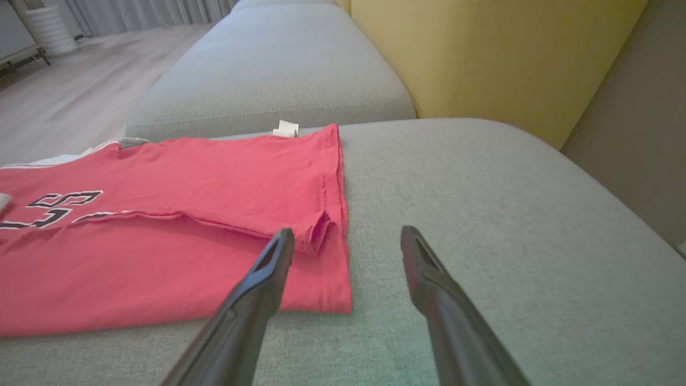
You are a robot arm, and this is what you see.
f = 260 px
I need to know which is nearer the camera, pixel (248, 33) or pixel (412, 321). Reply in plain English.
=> Pixel (412, 321), I think.
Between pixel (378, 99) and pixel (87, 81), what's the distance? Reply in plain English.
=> 217.5 cm
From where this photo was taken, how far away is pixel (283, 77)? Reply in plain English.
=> The camera is 49.6 cm from pixel (283, 77).
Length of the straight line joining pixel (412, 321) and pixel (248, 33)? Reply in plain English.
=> The distance is about 86.7 cm.
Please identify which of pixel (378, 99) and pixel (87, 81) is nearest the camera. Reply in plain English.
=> Pretty sure it's pixel (378, 99).
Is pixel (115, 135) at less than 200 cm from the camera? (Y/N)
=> Y.
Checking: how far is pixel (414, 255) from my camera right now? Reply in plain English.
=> Depth: 9.4 cm.
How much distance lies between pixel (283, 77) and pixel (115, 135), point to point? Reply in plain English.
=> It's about 105.4 cm.
